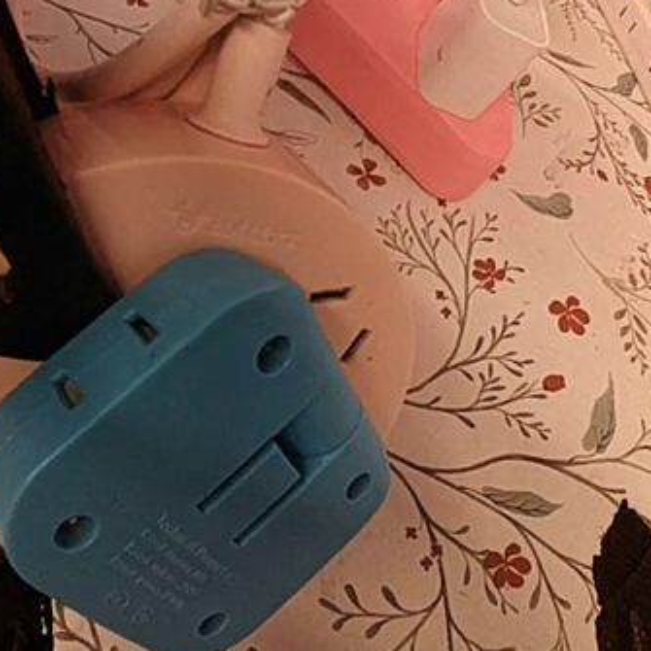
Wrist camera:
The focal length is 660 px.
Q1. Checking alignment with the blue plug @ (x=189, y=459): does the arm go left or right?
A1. Looks like left.

